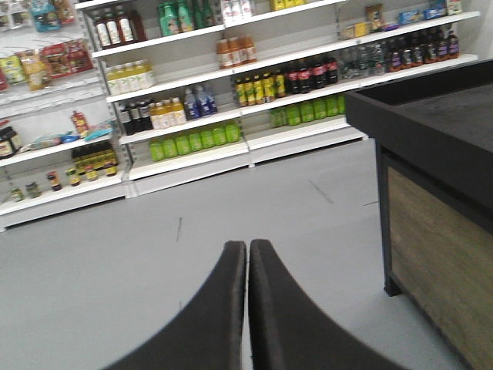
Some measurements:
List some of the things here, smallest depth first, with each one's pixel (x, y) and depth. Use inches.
- black checkout counter: [432, 133]; 30.4 in
- green bottle: [169, 23]; 99.5 in
- white store shelf: [219, 28]; 100.5 in
- green bottle: [186, 25]; 100.5 in
- white store shelf: [29, 155]; 103.8 in
- green bottle: [198, 16]; 106.1 in
- orange bottle: [223, 52]; 107.4 in
- orange bottle: [235, 47]; 107.6 in
- green bottle: [208, 19]; 108.7 in
- white store shelf: [229, 112]; 110.8 in
- white store shelf: [145, 167]; 113.1 in
- green bottle: [169, 145]; 113.9 in
- green bottle: [194, 139]; 114.6 in
- green bottle: [206, 136]; 115.0 in
- green bottle: [331, 101]; 117.3 in
- green bottle: [306, 108]; 117.4 in
- green bottle: [293, 111]; 117.4 in
- green bottle: [320, 112]; 118.4 in

